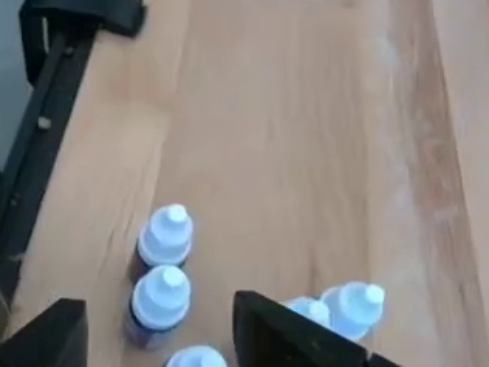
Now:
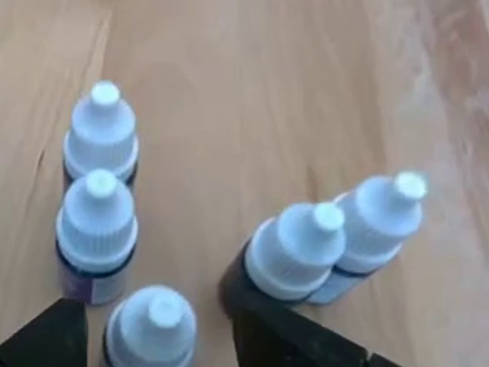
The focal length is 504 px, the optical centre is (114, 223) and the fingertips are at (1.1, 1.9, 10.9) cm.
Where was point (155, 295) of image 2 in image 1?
[204, 354]
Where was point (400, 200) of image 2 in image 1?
[368, 303]
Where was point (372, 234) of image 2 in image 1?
[348, 322]
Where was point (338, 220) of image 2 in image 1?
[325, 314]
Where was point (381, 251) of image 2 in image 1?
[355, 333]
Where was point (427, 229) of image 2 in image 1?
[396, 312]
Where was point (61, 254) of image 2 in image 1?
[132, 314]
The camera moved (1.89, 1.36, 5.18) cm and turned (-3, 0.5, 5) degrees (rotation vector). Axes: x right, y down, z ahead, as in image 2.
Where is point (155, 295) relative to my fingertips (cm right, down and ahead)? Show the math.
Same point in image 1: (204, 354)
Lens distortion: small
Corrected for the turn = (204, 354) rotated by (3, -0.5, -5) degrees = (208, 318)
Shift in x = 208 - 155 = 53 px
Pixels from centre = 208 - 114 = 94 px
Depth = (focal length * move right - pixels from centre * move ahead) / shift = (504 * 1.89 - 94 * 5.18) / 53 = (952.56 - 486.92) / 53 = 465.64 / 53 = 8.8 cm
Right of the camera = (x - centre x) * depth / focal length = (155 - 114) * 8.8 / 504 = 0.7 cm
Down from the camera = (y - centre y) * depth / focal length = (295 - 223) * 8.8 / 504 = 1.3 cm
From the fingertips = (right, down, depth) - fingertips = (0.7, 1.3, 8.8) - (1.1, 1.9, 10.9) = (-0.4, -0.6, -2.1) cm
If I closed now, would that point be between the fingertips? maybe
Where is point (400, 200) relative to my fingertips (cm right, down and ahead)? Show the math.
Same point in image 1: (368, 303)
Lens distortion: small
Corrected for the turn = (368, 303) rotated by (3, -0.5, -5) degrees = (366, 254)
Shift in y = 254 - 200 = 54 px
Pixels from centre = 254 - 223 = 31 px
Depth = (focal length * move down - pixels from centre * move ahead) / shift = (504 * 1.36 - 31 * 5.18) / 54 = (685.44 - 160.58) / 54 = 524.86 / 54 = 9.7 cm
Right of the camera = (x - centre x) * depth / focal length = (400 - 114) * 9.7 / 504 = 5.5 cm
Down from the camera = (y - centre y) * depth / focal length = (200 - 223) * 9.7 / 504 = -0.4 cm
From the fingertips = (right, down, depth) - fingertips = (5.5, -0.4, 9.7) - (1.1, 1.9, 10.9) = (4.4, -2.3, -1.2) cm
If I closed now, would that point be between the fingertips? no
